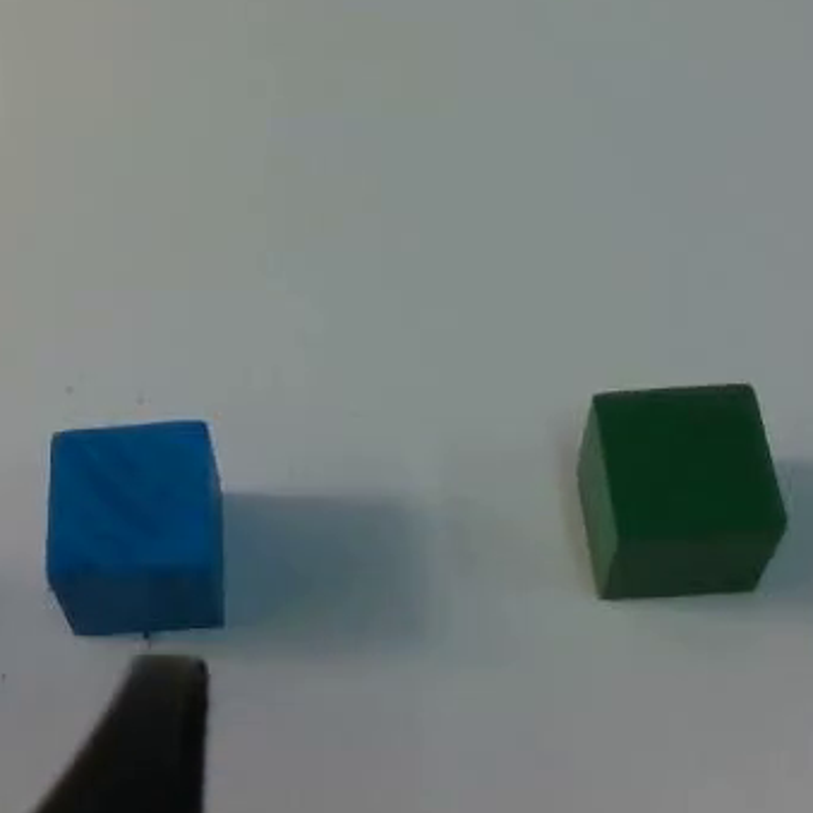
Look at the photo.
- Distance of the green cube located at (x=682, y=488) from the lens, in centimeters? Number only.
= 43
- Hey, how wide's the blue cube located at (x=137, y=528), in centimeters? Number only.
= 5
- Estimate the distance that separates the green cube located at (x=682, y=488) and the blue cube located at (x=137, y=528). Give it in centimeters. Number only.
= 16
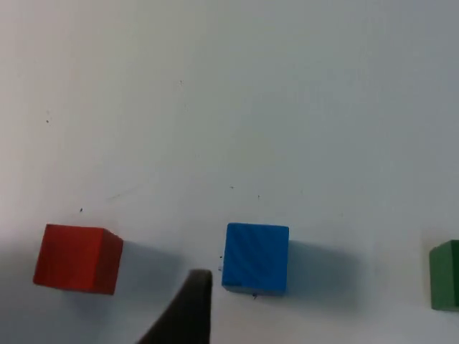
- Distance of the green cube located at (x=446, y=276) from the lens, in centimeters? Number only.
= 33
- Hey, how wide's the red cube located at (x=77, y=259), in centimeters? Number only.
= 7
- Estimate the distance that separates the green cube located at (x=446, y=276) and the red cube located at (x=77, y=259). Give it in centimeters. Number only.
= 28
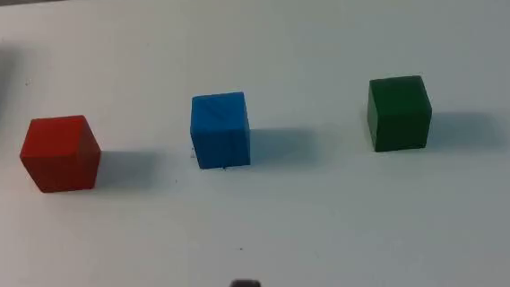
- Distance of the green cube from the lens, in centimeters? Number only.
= 48
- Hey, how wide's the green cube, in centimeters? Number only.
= 6
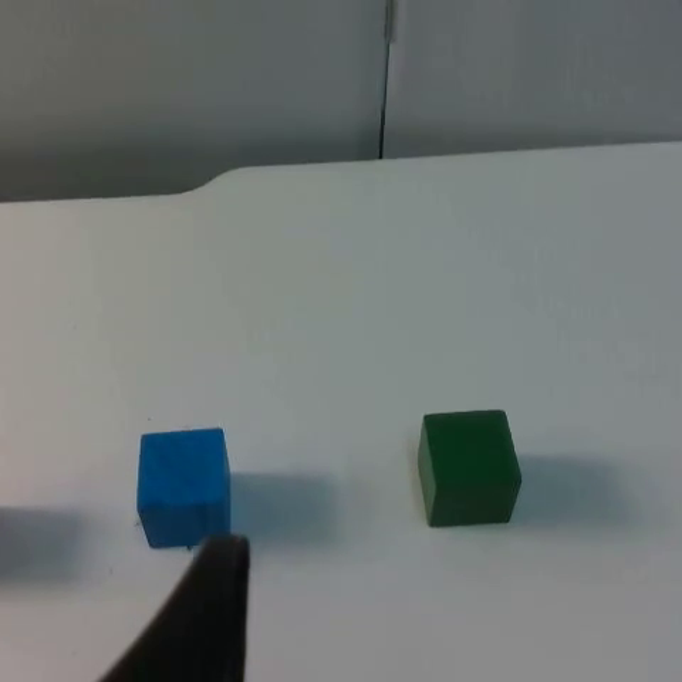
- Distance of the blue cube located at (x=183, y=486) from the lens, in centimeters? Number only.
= 49
